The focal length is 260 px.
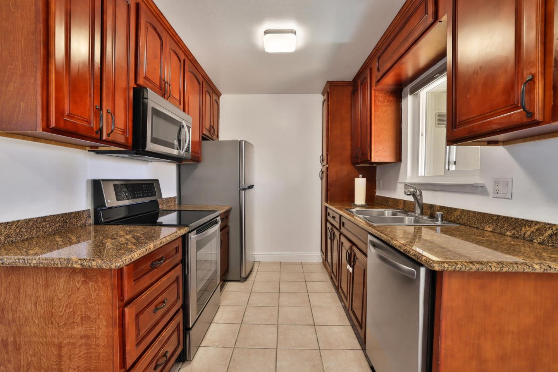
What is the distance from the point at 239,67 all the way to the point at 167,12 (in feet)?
3.32

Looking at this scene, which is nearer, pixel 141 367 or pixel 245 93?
pixel 141 367

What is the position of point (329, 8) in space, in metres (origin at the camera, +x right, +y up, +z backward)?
(0.35, 1.24, -1.83)

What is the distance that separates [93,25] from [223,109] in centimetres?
247

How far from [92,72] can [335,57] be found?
207cm

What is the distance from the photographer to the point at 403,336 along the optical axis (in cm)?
110

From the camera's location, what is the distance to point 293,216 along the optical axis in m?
3.74

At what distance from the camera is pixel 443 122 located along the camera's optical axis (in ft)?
7.20

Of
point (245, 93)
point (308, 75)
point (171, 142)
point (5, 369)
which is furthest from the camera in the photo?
point (245, 93)

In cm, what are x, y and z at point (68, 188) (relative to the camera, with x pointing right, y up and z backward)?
(-120, -2, -149)

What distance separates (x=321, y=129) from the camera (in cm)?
370

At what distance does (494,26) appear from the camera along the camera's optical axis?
1.05 metres

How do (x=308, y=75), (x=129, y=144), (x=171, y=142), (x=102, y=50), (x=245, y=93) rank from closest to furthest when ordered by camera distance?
(x=102, y=50), (x=129, y=144), (x=171, y=142), (x=308, y=75), (x=245, y=93)

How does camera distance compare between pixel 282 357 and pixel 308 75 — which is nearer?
pixel 282 357

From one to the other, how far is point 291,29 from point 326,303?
2.41 metres

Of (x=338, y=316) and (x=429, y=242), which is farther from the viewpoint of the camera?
(x=338, y=316)

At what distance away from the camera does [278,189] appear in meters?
3.73

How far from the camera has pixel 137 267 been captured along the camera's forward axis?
1118 mm

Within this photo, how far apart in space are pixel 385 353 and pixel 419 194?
3.83ft

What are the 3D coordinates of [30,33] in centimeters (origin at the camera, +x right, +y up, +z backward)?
(-96, 59, -101)

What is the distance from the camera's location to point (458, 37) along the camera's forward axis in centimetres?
127

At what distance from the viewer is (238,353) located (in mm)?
1750

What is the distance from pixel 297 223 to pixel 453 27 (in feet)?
9.28
